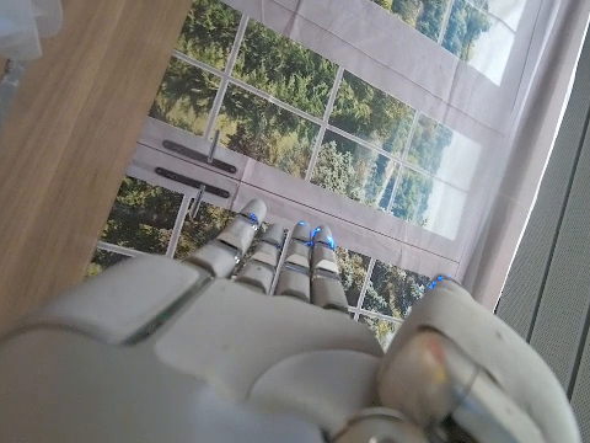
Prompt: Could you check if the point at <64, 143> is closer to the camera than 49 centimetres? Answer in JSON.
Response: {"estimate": true}

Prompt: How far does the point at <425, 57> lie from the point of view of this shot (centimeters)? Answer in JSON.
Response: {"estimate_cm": 59.4}

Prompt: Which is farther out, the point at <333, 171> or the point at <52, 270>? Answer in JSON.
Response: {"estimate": "point at <333, 171>"}

